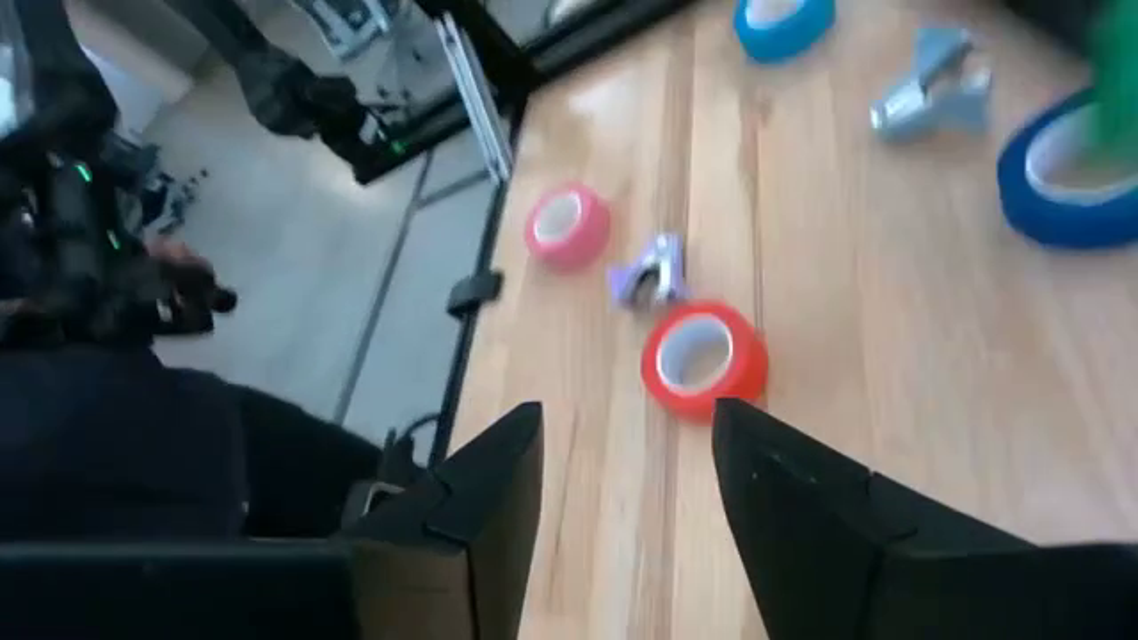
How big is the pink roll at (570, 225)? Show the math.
Physical span ~ 6.0 cm
Endpoints: (537, 258), (598, 198)
Span in the image = sqrt((598 - 537)**2 + (258 - 198)**2) = 86 px
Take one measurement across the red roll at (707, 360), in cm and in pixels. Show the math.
Physical span ~ 5.8 cm
Endpoints: (663, 405), (746, 322)
Span in the image = sqrt((746 - 663)**2 + (405 - 322)**2) = 117 px
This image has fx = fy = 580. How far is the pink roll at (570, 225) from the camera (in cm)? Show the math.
Distance = focal length * physical span / span in the image = 580 * 6.0 / 86 = 40.5 cm
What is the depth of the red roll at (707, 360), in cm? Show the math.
Distance = focal length * physical span / span in the image = 580 * 5.8 / 117 = 28.8 cm
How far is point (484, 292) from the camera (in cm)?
46.2
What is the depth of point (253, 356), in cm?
286.2
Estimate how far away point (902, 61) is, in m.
0.32
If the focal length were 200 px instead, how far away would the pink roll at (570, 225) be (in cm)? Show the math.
Distance = focal length * physical span / span in the image = 200 * 6.0 / 86 = 14.0 cm
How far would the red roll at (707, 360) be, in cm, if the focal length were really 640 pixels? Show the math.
Distance = focal length * physical span / span in the image = 640 * 5.8 / 117 = 31.7 cm
